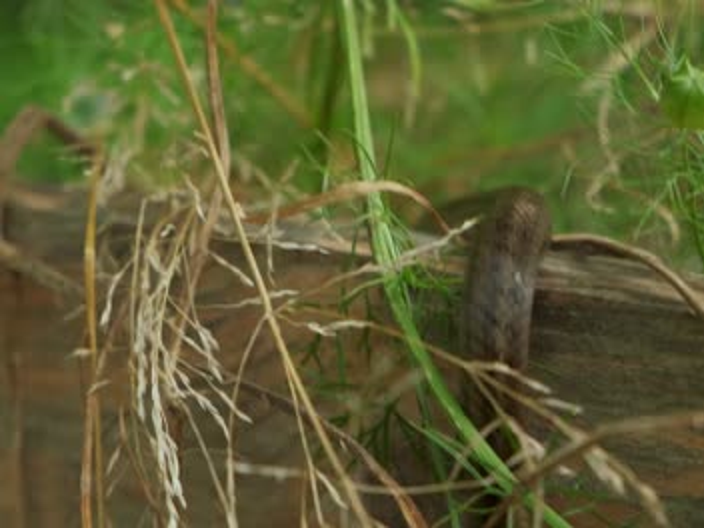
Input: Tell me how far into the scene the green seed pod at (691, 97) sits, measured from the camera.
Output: 53.4 centimetres
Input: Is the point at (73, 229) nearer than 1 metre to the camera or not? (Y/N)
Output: Y
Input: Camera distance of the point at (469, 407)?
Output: 52.8 centimetres
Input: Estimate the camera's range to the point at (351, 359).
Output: 57.6 centimetres
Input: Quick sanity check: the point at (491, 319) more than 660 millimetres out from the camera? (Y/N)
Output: N
